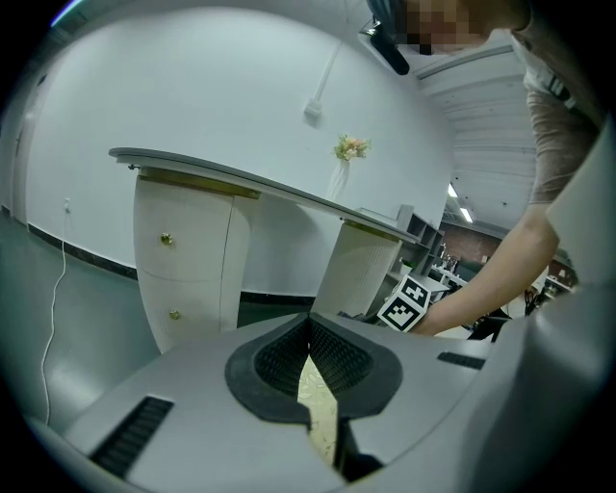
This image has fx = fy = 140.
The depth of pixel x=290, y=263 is 37.8 inches.
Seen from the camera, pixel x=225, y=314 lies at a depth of 17.3 inches.
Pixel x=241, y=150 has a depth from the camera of 25.9 inches.
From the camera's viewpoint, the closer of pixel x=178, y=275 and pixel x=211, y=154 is pixel x=178, y=275.
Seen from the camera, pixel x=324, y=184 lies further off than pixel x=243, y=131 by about 10.1 inches.
